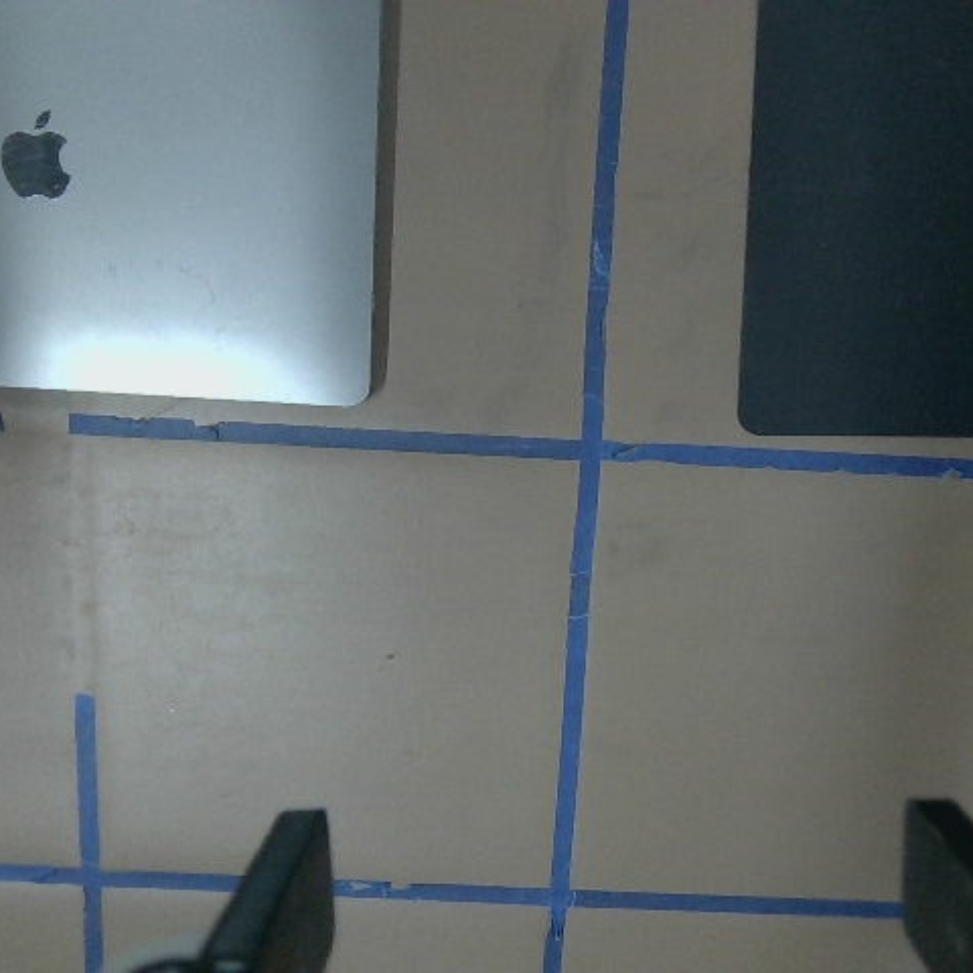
Q: Quick one: gripper-relative move to the notebook near <134, 195>, all three components?
A: left: 19.8cm, up: 15.9cm, forward: 28.7cm
